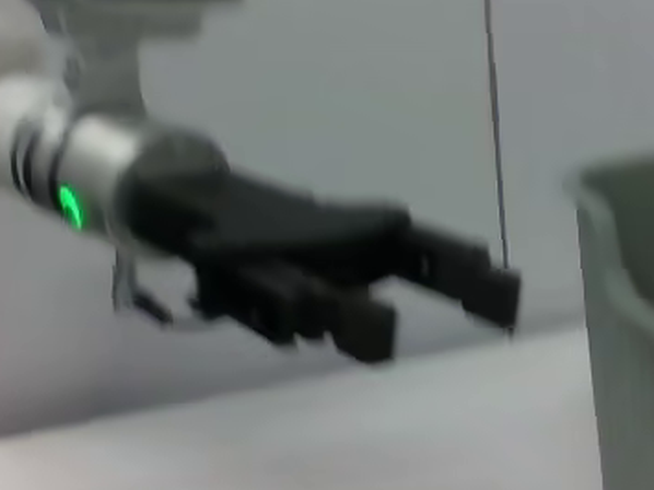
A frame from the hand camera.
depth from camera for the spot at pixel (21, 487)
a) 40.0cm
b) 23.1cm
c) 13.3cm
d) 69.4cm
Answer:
d
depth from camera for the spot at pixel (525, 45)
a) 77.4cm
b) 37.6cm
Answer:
a
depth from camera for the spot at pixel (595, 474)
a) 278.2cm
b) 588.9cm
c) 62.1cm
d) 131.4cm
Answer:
c
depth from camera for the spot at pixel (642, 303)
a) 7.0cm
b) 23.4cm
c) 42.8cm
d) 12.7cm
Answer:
c
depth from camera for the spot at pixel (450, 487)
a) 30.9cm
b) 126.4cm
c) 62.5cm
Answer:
c
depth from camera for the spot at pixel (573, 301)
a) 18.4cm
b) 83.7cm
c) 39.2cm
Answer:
b
